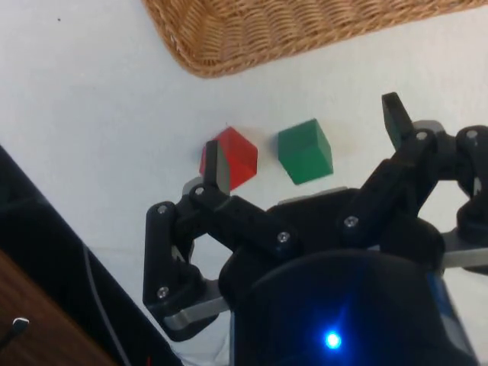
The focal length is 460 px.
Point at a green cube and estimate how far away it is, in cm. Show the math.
Location: (303, 148)
Endpoints: (294, 127), (314, 179)
Size in pixels = sqrt((314 - 294)**2 + (179 - 127)**2) = 56 px
Actual size ~ 6.5 cm
Distance = focal length * actual size / size in pixels = 460 * 6.5 / 56 = 53.4 cm
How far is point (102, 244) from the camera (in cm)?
74.1
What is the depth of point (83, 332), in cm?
104.9
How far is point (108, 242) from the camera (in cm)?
73.6
